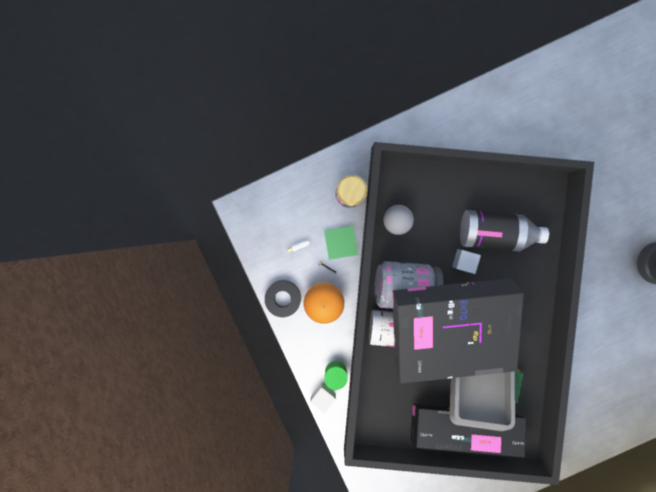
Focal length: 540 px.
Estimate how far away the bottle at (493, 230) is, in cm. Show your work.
Real span ~ 16.0 cm
Edges: (461, 227), (547, 235)
Apparent span = sqrt((547 - 461)**2 + (235 - 227)**2) = 86 px
Distance from the camera = focal length * real span / apparent span = 540 * 16.0 / 86 = 100.5 cm
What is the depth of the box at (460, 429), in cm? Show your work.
Real span ~ 20.8 cm
Edges: (411, 425), (525, 435)
Apparent span = sqrt((525 - 411)**2 + (435 - 425)**2) = 114 px
Distance from the camera = focal length * real span / apparent span = 540 * 20.8 / 114 = 98.5 cm
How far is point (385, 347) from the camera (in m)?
1.061
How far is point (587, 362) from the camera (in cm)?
106.4
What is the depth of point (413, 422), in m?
1.035
